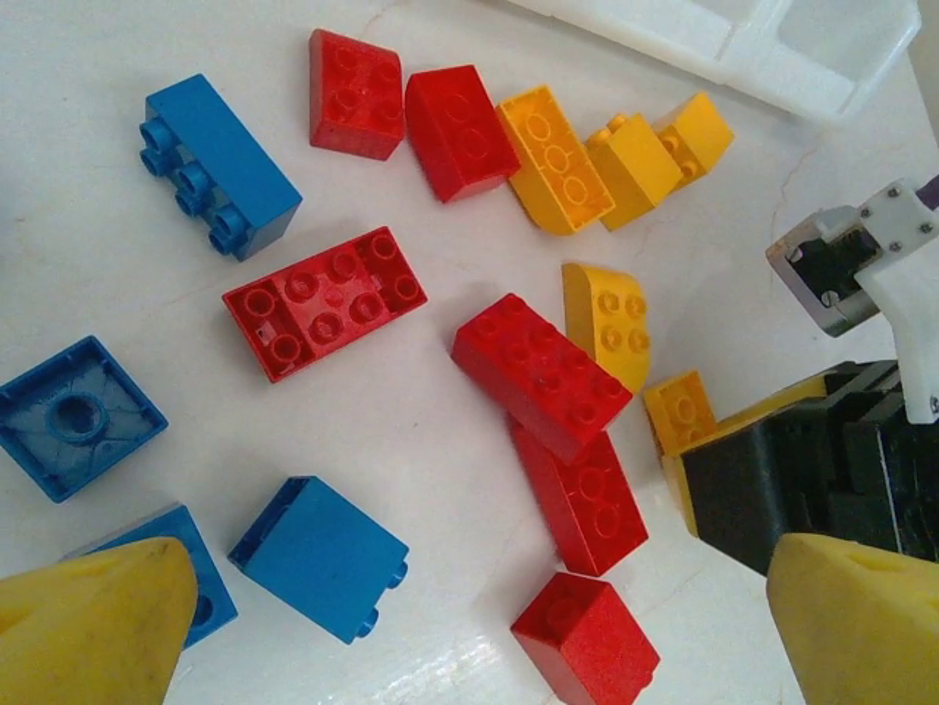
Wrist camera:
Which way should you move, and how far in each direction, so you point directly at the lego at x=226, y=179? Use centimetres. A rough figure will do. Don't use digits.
left by eight centimetres and up by four centimetres
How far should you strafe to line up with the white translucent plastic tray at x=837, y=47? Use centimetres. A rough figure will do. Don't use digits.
right by twenty-four centimetres
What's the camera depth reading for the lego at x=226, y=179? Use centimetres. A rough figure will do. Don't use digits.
seventeen centimetres
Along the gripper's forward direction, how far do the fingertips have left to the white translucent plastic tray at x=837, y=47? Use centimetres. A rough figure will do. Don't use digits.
thirty-five centimetres
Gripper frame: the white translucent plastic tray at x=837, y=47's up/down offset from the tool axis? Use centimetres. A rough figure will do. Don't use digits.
up by nine centimetres
